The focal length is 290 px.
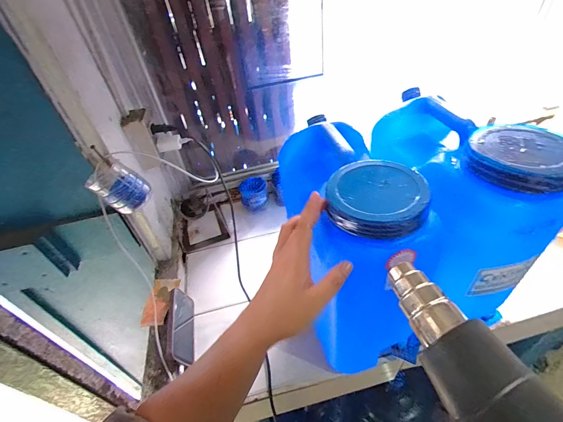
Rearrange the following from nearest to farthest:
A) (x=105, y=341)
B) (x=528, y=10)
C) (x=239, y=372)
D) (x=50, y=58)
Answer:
1. (x=239, y=372)
2. (x=50, y=58)
3. (x=528, y=10)
4. (x=105, y=341)

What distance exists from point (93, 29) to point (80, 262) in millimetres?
509

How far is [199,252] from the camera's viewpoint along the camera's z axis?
0.864 meters

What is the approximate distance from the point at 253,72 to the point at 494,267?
70.9 centimetres

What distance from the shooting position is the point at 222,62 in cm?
85.7

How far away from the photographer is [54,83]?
44.5 centimetres

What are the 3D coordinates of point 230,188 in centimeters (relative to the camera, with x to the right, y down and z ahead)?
(-17.4, -7.8, 98.9)

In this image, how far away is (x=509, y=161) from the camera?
357 mm

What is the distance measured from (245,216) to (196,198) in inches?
6.66

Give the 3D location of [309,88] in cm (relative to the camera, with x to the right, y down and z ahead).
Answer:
(8.3, -36.8, 85.9)

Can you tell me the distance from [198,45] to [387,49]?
557mm

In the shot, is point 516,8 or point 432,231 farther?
point 516,8

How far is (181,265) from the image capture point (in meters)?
0.793

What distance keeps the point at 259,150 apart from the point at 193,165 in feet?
0.804

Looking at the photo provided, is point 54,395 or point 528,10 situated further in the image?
point 528,10

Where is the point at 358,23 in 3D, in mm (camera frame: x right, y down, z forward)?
(200, -492, 747)

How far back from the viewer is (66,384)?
0.324 meters

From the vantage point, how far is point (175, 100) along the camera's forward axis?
0.894 meters

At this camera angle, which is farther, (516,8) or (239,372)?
(516,8)

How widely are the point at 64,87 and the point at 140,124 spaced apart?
0.608ft

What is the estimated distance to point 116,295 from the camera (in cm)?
83.3

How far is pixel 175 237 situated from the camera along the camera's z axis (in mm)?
845

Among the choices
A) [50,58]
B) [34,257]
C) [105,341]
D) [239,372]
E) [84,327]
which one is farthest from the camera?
[105,341]
